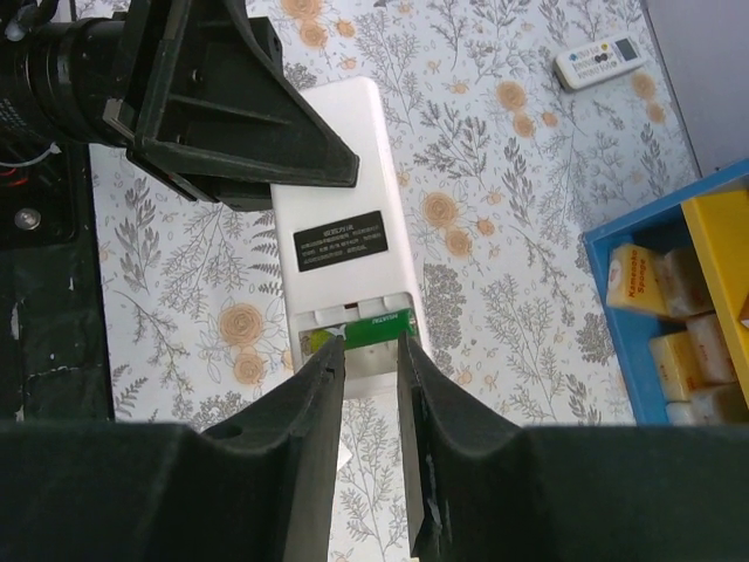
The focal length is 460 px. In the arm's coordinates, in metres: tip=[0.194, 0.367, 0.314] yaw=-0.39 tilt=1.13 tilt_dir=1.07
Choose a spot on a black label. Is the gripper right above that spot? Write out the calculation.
Black label: pixel (336, 242)
Going straight down, the gripper lands at: (355, 353)
Offset right in the picture ≈ -0.008 m
Offset up in the picture ≈ 0.043 m
Picture right, in the arm's axes = (cos(yaw), sin(yaw)) = (cos(-0.39), sin(-0.39)) = (0.925, -0.380)
Picture up, in the arm's axes = (-sin(yaw), cos(yaw)) = (0.380, 0.925)
Move = offset right * picture right + offset up * picture up = -0.008 * (0.925, -0.380) + 0.043 * (0.380, 0.925) = (0.009, 0.043) m
Target = tip + move = (0.194, 0.367) + (0.009, 0.043) = (0.203, 0.410) m
Length of the move = sqrt(0.009^2 + 0.043^2) = 0.044 m
Lined up (within 0.02 m)? 0.044 >= 0.02, so no
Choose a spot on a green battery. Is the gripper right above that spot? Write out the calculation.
Green battery: pixel (383, 328)
Going straight down, the gripper lands at: (355, 353)
Offset right in the picture ≈ 0.009 m
Offset up in the picture ≈ 0.009 m
Picture right, in the arm's axes = (cos(yaw), sin(yaw)) = (cos(-0.39), sin(-0.39)) = (0.925, -0.380)
Picture up, in the arm's axes = (-sin(yaw), cos(yaw)) = (0.380, 0.925)
Move = offset right * picture right + offset up * picture up = 0.009 * (0.925, -0.380) + 0.009 * (0.380, 0.925) = (0.012, 0.005) m
Target = tip + move = (0.194, 0.367) + (0.012, 0.005) = (0.206, 0.372) m
Length of the move = sqrt(0.012^2 + 0.005^2) = 0.013 m
Lined up (within 0.02 m)? 0.013 < 0.02, so yes
